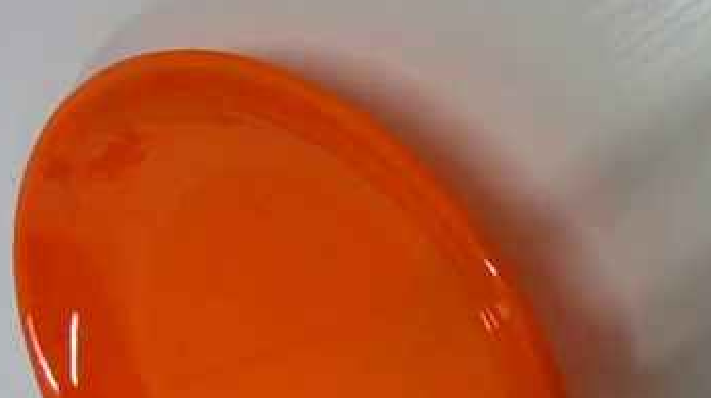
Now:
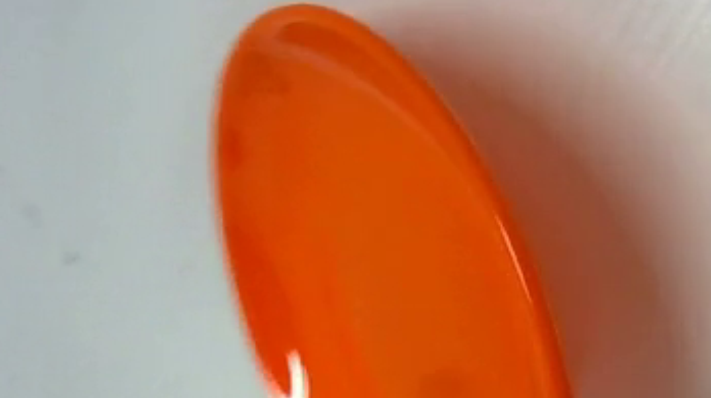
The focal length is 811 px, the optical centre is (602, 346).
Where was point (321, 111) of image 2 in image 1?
out of view
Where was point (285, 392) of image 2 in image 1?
out of view
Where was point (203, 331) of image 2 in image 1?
out of view
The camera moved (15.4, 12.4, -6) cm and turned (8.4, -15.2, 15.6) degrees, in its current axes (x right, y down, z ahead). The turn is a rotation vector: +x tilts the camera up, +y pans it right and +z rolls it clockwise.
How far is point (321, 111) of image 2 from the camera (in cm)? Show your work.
In image 1: out of view, so can't triangulate
Estimated depth ≈ 19.6 cm
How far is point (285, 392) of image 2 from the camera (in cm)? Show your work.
In image 1: out of view, so can't triangulate
Estimated depth ≈ 24.6 cm
